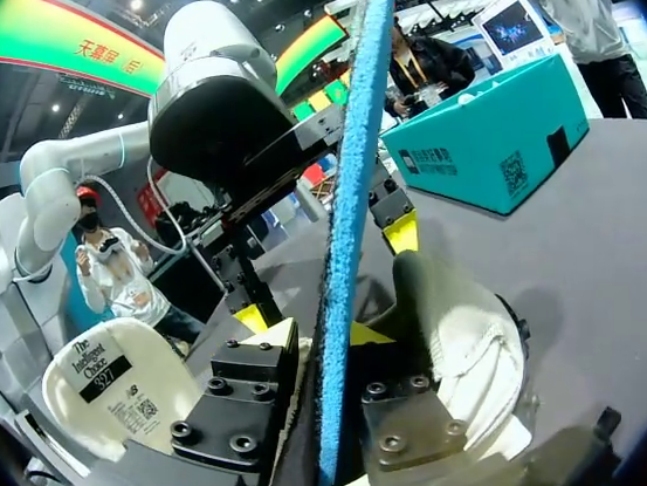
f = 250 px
How far from the surface at <145, 194> is the surface at <193, 123> in centimetres? A rough figure will do.
Answer: Between the surface at <193, 123> and the surface at <145, 194>, the distance is 566 centimeters.
Depth estimate for the surface at <193, 123>, please. Answer in centimetres. A rough figure will do.
Answer: In camera coordinates, the surface at <193, 123> has a depth of 9 centimeters.
The surface at <256, 283> is how far from the surface at <470, 235> in centimetres? A rough figure will do.
Answer: Measured point to point, the surface at <470, 235> and the surface at <256, 283> are 25 centimeters apart.
depth from camera for the surface at <145, 194>
Answer in centimetres. A rough figure will do.
Answer: The surface at <145, 194> sits 425 centimeters from the camera.
The surface at <491, 186> and the surface at <488, 70>: which of them is farther from the lens?
Answer: Comparing the surface at <488, 70> and the surface at <491, 186>, the more distant object is the surface at <488, 70>.
what is distance of the surface at <456, 199> to the camera
Answer in centimetres. A rough figure will do.
Answer: In camera coordinates, the surface at <456, 199> has a depth of 36 centimeters.
How far is the surface at <256, 283> from me, looking through this camera in centimetres? A rough figure will do.
Answer: The camera sees the surface at <256, 283> at a depth of 16 centimeters.
